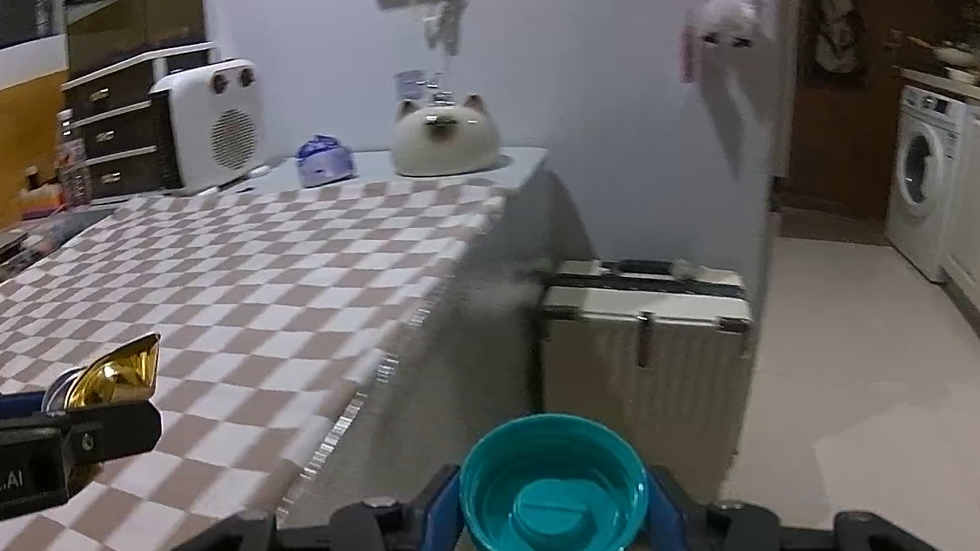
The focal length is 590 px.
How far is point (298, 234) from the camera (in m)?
0.656
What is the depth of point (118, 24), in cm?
80.4
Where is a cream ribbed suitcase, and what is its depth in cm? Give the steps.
Location: (645, 346)
Edges: (540, 358), (747, 391)
Size in the image = √((747 − 540)² + (391 − 358)²) = 210 px
Actual size ≈ 35.2 cm
Distance from the camera = focal length × actual size ÷ size in the image = 590 × 35.2 ÷ 210 = 98.9 cm
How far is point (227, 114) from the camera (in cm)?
87.6
